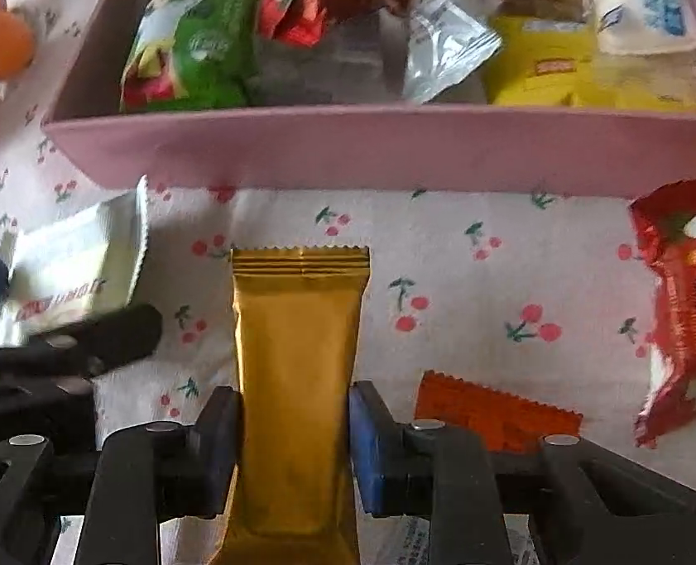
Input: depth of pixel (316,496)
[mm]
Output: Approximately 126 mm
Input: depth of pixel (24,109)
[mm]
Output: Approximately 282 mm
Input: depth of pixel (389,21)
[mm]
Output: Approximately 223 mm
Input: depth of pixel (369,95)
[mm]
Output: Approximately 231 mm
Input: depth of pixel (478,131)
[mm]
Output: Approximately 180 mm
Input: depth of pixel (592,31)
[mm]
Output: Approximately 197 mm
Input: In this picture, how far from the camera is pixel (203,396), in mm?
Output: Approximately 197 mm
